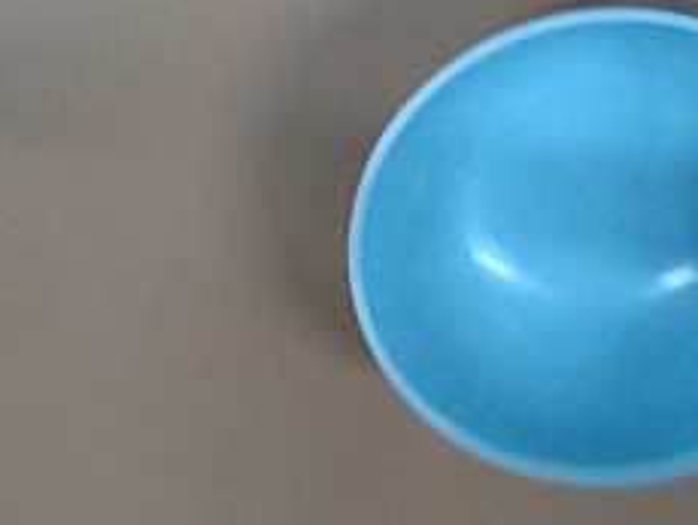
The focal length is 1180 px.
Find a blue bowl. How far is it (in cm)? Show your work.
Position in the image: (614, 235)
Edges: (614, 10), (614, 484)
Span in pixels = 484 - 10 = 474 px
Physical span ≈ 13.3 cm
Depth = focal length · physical span / span in pixels = 1180 · 13.3 / 474 = 33.1 cm
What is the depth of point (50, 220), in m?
0.371
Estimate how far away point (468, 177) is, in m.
0.349
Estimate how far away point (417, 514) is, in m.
0.403
